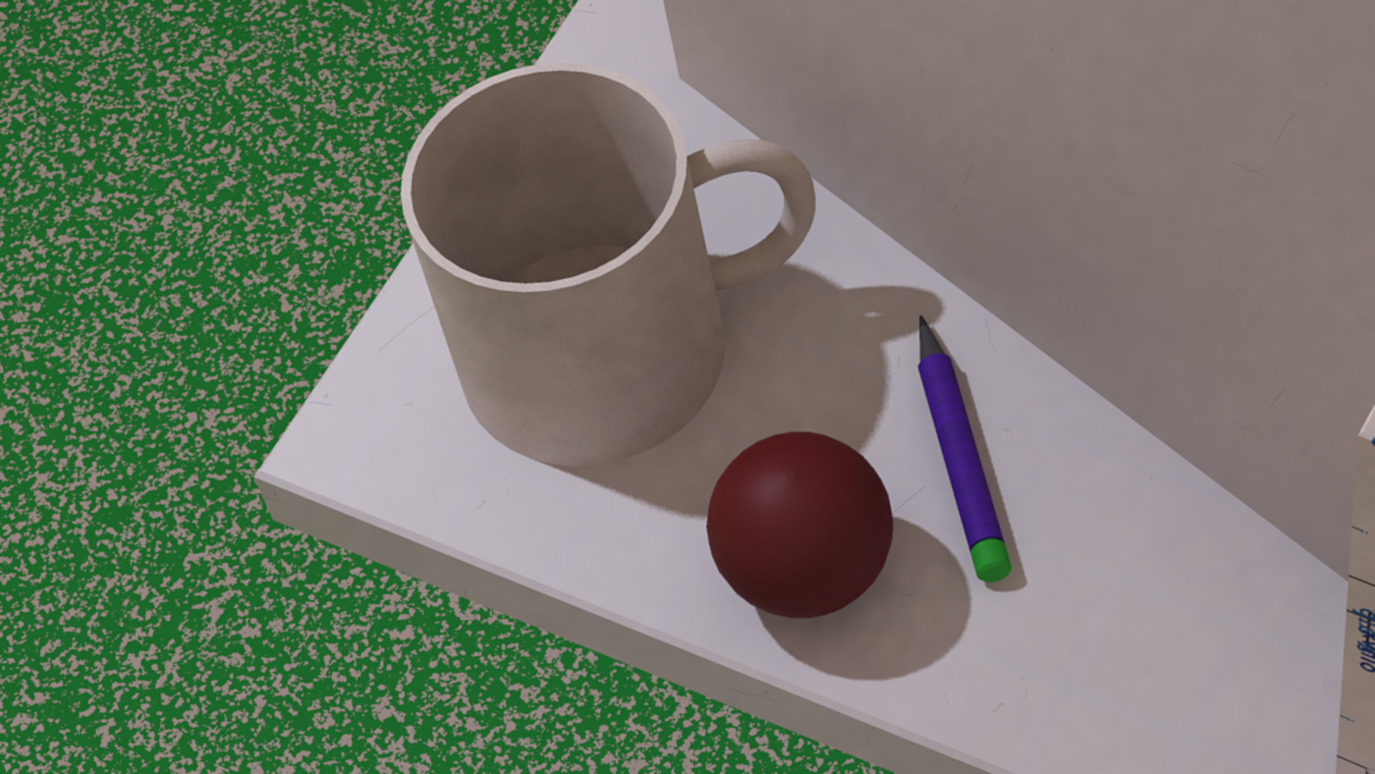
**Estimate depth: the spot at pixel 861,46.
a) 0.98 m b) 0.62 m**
a)

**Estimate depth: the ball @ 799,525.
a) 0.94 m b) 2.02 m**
a)

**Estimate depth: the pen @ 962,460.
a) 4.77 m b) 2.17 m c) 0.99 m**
c)

